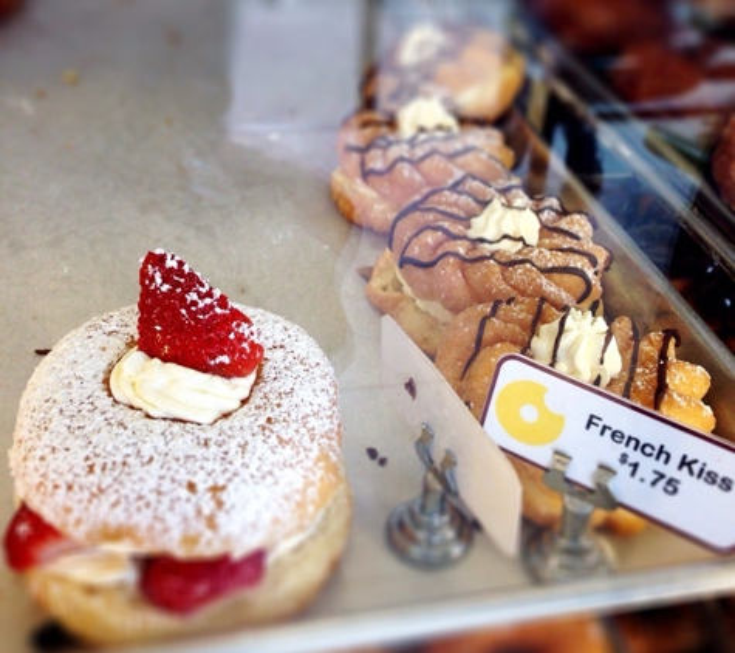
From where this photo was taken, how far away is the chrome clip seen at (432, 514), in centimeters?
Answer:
Close to 31.7 cm.
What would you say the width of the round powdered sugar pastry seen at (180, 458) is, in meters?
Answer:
Just about 0.088 m.
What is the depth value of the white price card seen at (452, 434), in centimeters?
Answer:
Depth: 33.1 cm.
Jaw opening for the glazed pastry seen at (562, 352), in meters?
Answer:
About 0.087 m across.
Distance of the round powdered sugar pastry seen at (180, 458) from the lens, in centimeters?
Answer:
I'd estimate 31.3 cm.
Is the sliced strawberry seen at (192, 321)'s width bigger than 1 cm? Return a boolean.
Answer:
True
